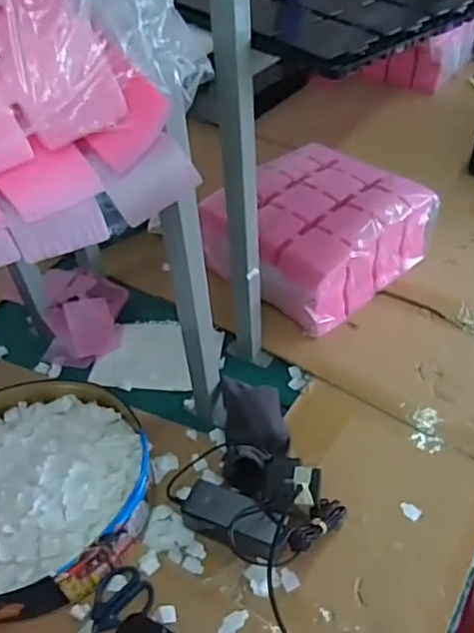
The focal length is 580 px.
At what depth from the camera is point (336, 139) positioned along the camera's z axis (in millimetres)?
1648

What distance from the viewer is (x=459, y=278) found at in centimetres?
103.9

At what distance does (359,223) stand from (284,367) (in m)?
0.27

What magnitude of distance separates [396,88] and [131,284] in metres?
0.99

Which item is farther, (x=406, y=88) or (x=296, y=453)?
(x=406, y=88)

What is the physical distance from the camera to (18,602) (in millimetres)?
651

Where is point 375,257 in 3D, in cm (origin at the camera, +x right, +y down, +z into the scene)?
(23.7, -9.7, 97.2)

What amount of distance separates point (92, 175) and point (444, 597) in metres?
0.59

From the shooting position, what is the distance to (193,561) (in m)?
0.70

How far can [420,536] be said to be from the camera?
0.71m

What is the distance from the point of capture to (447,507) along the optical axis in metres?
0.73

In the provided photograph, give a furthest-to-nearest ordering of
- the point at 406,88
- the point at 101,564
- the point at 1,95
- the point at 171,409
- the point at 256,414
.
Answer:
1. the point at 406,88
2. the point at 171,409
3. the point at 256,414
4. the point at 101,564
5. the point at 1,95

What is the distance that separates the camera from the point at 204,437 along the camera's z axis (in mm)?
836

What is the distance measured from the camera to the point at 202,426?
2.823ft

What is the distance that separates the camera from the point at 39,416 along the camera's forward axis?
2.731 ft

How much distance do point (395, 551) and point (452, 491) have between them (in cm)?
11.9

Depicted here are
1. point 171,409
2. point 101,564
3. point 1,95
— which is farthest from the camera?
point 171,409

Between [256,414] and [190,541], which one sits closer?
[190,541]

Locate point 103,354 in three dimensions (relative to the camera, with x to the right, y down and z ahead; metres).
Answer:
(-0.209, 0.066, 0.964)

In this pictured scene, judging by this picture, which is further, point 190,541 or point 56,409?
point 56,409

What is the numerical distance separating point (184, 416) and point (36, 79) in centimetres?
54.7

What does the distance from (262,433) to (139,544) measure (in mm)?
209

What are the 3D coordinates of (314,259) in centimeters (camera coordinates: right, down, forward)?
(12.4, -8.6, 90.7)
